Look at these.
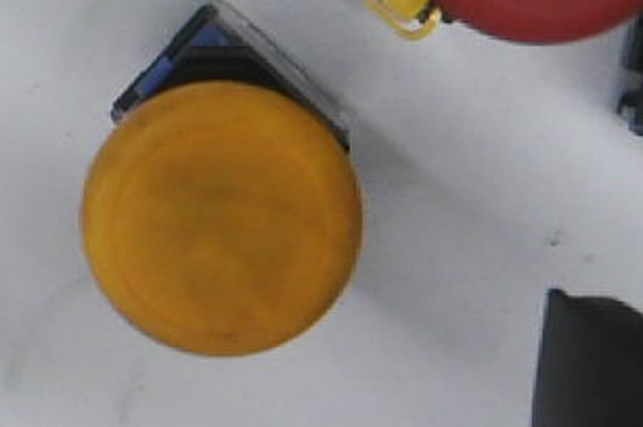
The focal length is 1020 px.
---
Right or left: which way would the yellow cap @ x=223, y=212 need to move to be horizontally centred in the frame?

right

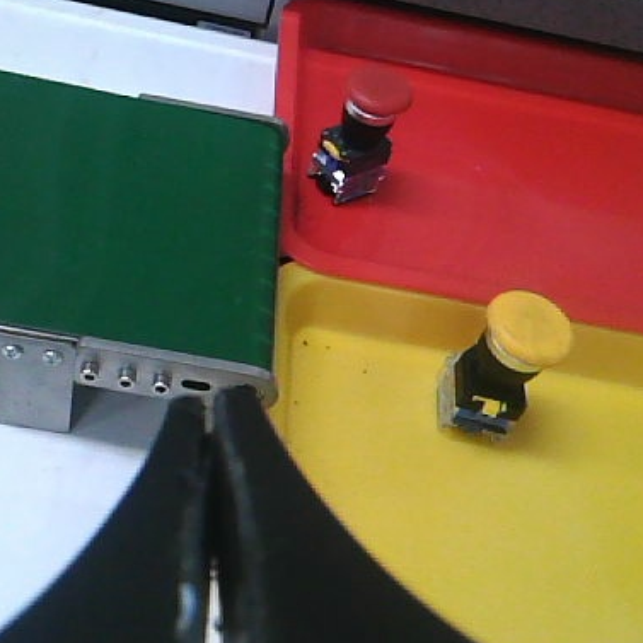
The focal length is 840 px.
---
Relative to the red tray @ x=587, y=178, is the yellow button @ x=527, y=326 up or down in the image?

down

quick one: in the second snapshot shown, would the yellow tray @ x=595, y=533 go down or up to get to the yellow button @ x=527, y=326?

up

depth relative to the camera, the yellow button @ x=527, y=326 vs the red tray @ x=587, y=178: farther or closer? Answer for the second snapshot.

closer

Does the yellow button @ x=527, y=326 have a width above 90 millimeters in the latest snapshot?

nope

